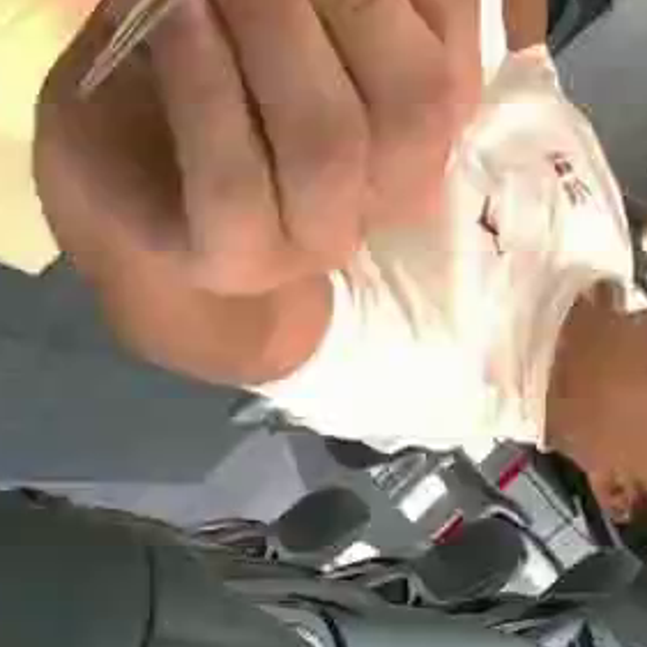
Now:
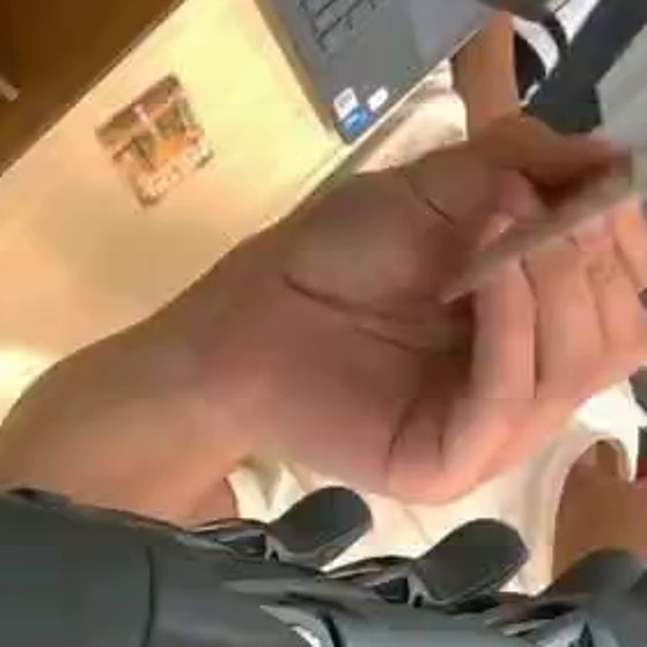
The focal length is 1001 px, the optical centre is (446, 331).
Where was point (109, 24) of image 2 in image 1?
out of view
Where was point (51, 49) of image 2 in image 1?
out of view
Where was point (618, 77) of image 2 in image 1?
out of view
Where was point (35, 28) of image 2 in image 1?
out of view
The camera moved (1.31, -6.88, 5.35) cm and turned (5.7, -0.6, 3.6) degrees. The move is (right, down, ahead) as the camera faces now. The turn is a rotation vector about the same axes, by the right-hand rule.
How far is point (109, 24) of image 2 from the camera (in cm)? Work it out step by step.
Same point in image 1: out of view, so can't triangulate
Depth ≈ 29.1 cm
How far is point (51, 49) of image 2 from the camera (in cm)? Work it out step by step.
Same point in image 1: out of view, so can't triangulate
Depth ≈ 29.2 cm
